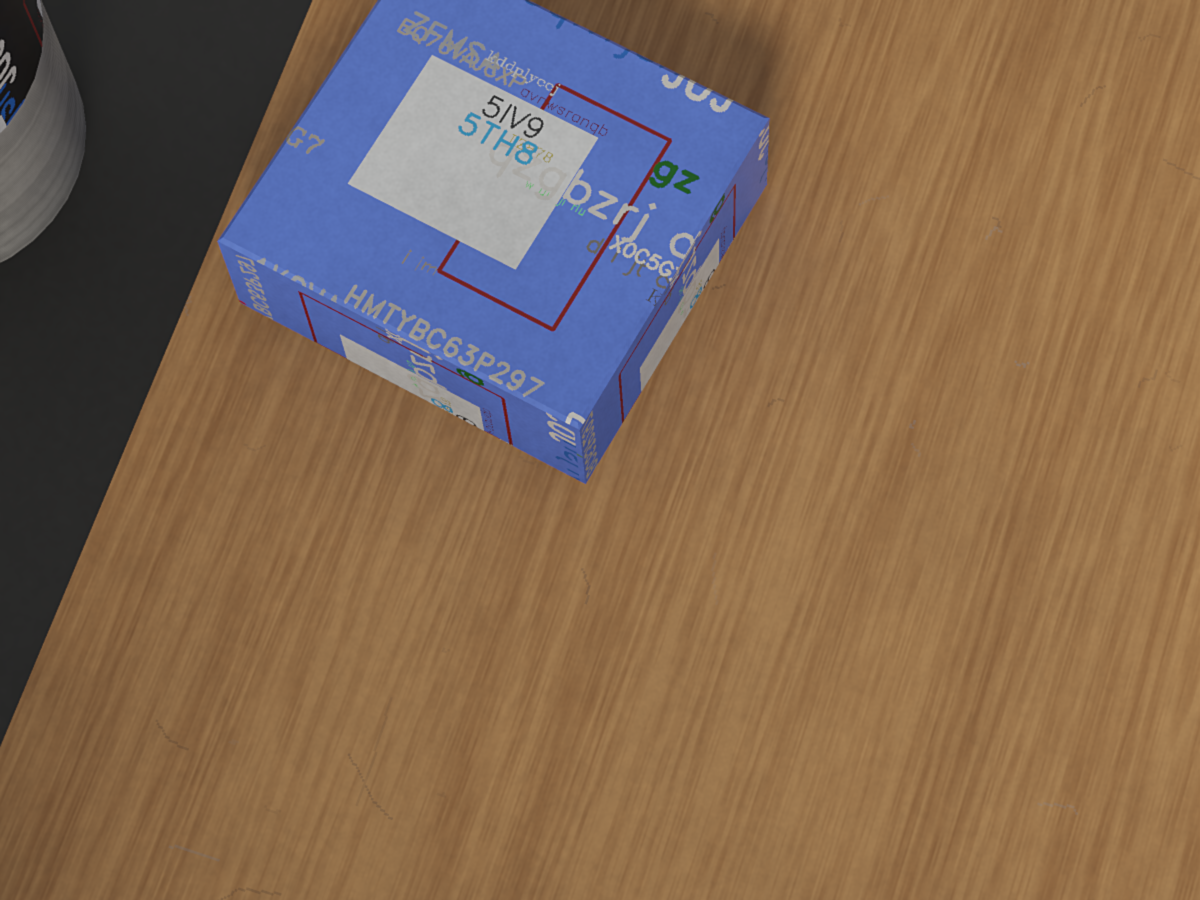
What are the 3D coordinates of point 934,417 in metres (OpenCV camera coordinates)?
(0.061, -0.006, 0.554)

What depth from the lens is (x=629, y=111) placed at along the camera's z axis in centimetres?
54.5

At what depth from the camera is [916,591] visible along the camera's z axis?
54.2cm

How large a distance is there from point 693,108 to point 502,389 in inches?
2.51

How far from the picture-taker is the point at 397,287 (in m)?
0.535

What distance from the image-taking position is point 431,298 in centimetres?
53.4

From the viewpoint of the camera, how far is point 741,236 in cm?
56.8

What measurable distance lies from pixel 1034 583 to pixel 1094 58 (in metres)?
0.107

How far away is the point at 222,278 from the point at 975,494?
14.6 cm

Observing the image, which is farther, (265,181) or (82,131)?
(82,131)

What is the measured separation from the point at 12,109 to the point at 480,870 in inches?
6.23

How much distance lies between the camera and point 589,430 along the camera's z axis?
0.532m

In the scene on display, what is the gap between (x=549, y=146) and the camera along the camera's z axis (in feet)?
1.783

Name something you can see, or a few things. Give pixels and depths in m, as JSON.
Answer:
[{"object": "box", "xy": [499, 217], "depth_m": 0.539}]

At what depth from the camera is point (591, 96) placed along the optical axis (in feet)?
1.793

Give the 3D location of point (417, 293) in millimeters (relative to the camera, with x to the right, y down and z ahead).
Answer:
(-32, -28, 534)

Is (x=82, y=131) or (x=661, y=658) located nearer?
(x=661, y=658)
